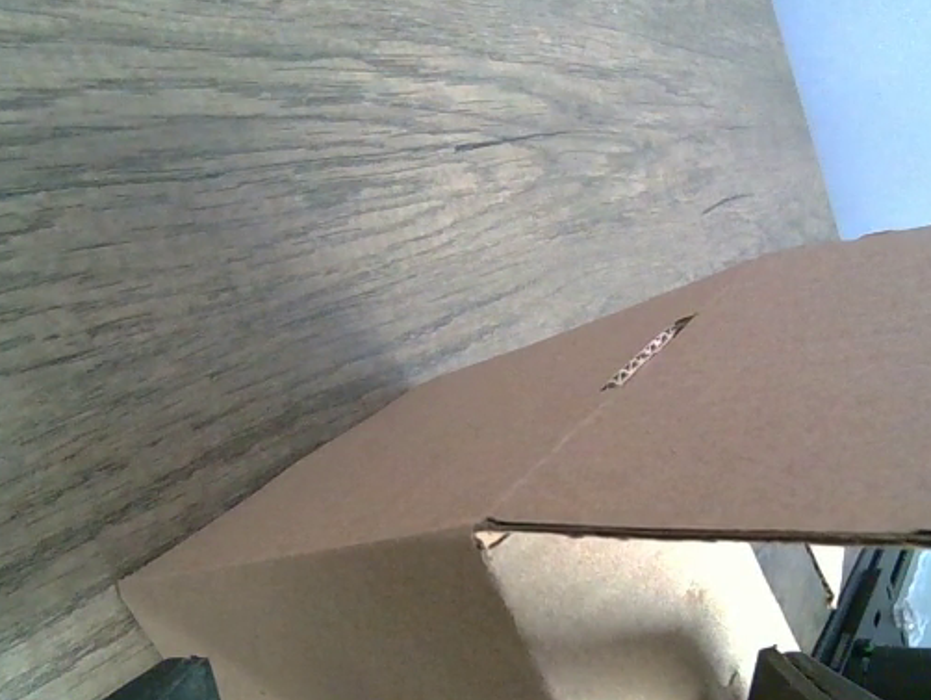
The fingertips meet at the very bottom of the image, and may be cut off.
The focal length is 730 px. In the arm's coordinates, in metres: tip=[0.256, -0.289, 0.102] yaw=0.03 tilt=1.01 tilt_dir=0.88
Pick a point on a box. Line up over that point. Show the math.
Box: pixel (483, 626)
Going straight down, the gripper lands at: (485, 698)
Offset right in the image ≈ -0.014 m
Offset up in the image ≈ 0.009 m
Image right, in the arm's axes = (cos(yaw), sin(yaw)) = (cos(0.03), sin(0.03)) = (1.000, 0.030)
Image up, in the arm's axes = (-sin(yaw), cos(yaw)) = (-0.030, 1.000)
Move = offset right × image right + offset up × image up = -0.014 × (1.000, 0.030) + 0.009 × (-0.030, 1.000) = (-0.014, 0.009) m
Target = tip + move = (0.256, -0.289) + (-0.014, 0.009) = (0.242, -0.280) m
Length of the move = √((-0.014)² + 0.009²) = 0.017 m
Lined up already (within 0.02 m)? 0.017 < 0.02, so yes
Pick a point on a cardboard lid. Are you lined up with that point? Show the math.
Cardboard lid: pixel (870, 390)
Going straight down, the gripper lands at: (485, 698)
Offset right in the image ≈ 0.007 m
Offset up in the image ≈ 0.033 m
Image right, in the arm's axes = (cos(yaw), sin(yaw)) = (cos(0.03), sin(0.03)) = (1.000, 0.030)
Image up, in the arm's axes = (-sin(yaw), cos(yaw)) = (-0.030, 1.000)
Move = offset right × image right + offset up × image up = 0.007 × (1.000, 0.030) + 0.033 × (-0.030, 1.000) = (0.006, 0.033) m
Target = tip + move = (0.256, -0.289) + (0.006, 0.033) = (0.262, -0.256) m
Length of the move = √(0.006² + 0.033²) = 0.034 m
Lined up (within 0.02 m)? 0.034 ≥ 0.02, so no
